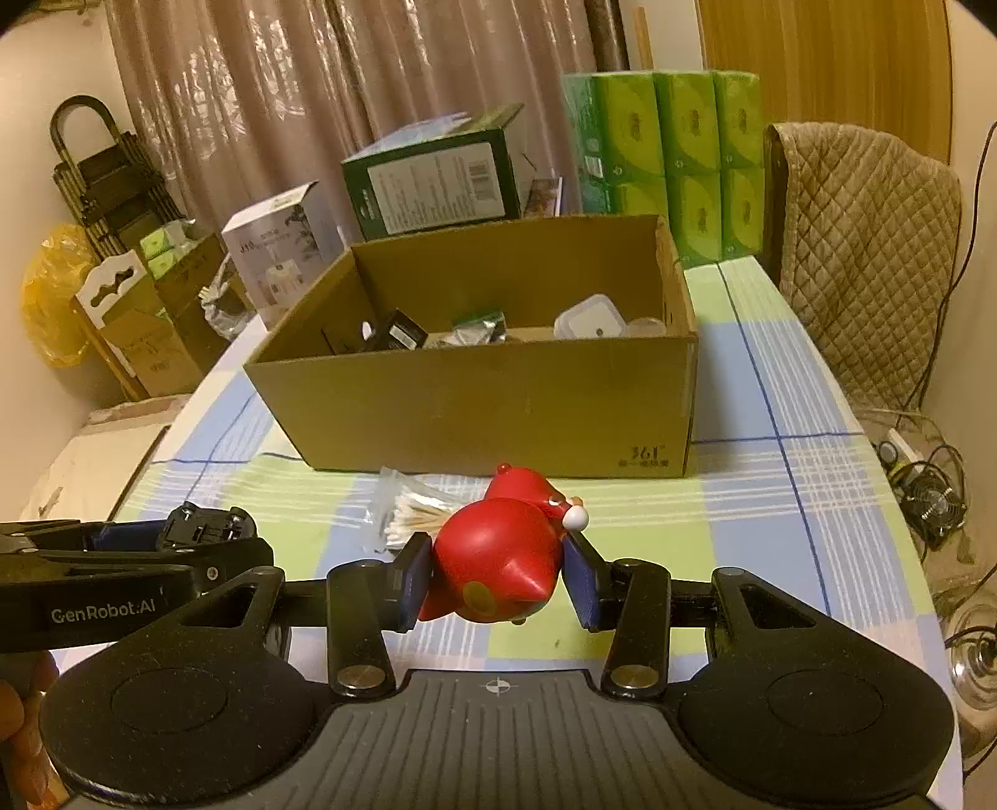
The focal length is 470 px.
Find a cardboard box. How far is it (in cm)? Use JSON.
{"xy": [607, 406], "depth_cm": 29.3}
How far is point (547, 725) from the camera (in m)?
0.049
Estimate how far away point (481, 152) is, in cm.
45.0
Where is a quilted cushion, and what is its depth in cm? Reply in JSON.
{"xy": [870, 237], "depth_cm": 51.9}
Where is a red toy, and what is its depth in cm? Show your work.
Pixel: (496, 552)
Edge pixels: (442, 527), (555, 584)
Apparent span = √((555 − 442)² + (584 − 527)²) = 127 px
Physical span ≈ 3.7 cm
Depth = focal length × physical span ÷ apparent span = 470 × 3.7 ÷ 127 = 13.7 cm
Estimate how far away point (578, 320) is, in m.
0.413
